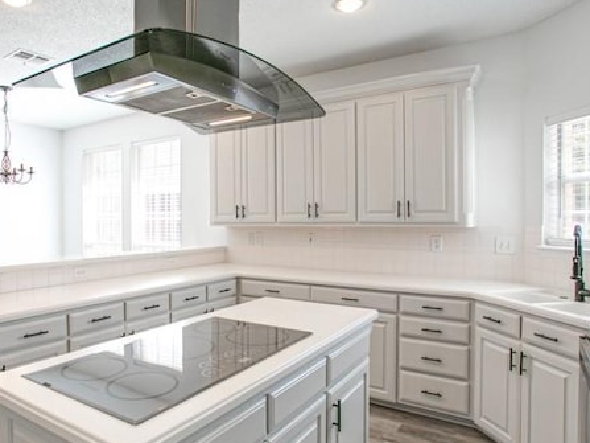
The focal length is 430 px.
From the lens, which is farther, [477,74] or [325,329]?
[477,74]

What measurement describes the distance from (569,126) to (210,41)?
109 inches

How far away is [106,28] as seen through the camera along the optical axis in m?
3.03

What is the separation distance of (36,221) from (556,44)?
617 cm

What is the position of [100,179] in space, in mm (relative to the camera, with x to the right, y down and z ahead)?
(-2795, -606, 5904)

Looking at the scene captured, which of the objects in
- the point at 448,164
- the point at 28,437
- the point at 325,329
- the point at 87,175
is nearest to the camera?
the point at 28,437

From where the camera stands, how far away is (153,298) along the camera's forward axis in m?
2.96

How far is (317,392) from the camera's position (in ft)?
5.22

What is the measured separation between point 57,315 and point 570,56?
141 inches

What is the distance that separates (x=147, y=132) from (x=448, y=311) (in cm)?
416

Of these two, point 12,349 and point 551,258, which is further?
point 551,258

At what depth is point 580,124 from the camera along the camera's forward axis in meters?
2.98

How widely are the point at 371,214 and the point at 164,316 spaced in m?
1.81

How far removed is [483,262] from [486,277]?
0.11 meters

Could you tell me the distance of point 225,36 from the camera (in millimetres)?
1536

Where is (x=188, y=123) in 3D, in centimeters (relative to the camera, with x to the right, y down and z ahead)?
(-47, -43, 185)

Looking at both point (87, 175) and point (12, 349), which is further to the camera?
point (87, 175)

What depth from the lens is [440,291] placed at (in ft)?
9.68

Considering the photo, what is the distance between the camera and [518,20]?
3157mm

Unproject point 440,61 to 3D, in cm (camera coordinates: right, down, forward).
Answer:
(115, -128, 360)

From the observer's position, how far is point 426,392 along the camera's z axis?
3.01 metres

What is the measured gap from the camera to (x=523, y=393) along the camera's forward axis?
8.19 ft

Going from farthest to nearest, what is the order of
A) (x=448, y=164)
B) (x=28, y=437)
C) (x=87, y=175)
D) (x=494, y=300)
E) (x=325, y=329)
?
(x=87, y=175) > (x=448, y=164) > (x=494, y=300) > (x=325, y=329) > (x=28, y=437)
